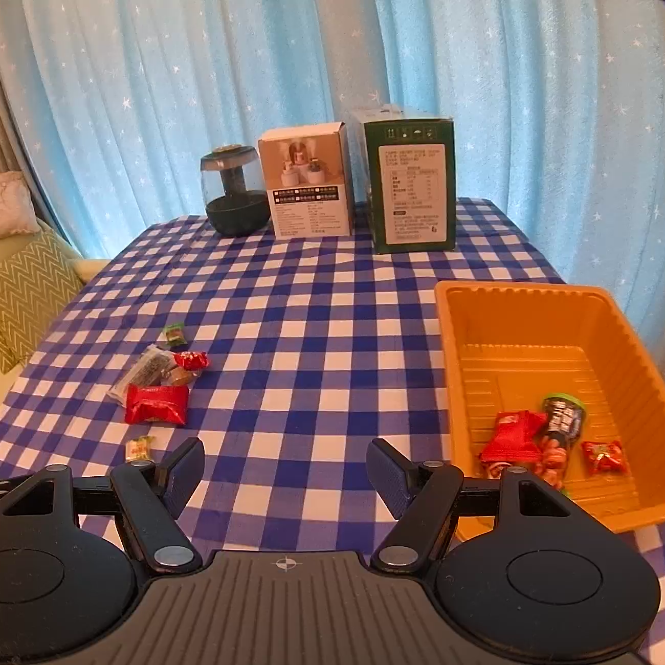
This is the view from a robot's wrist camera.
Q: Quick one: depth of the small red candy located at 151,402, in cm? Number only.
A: 36.5
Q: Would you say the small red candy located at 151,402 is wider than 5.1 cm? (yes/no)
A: No.
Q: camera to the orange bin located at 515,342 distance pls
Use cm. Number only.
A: 36.8
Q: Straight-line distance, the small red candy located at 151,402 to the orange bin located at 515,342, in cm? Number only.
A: 39.1
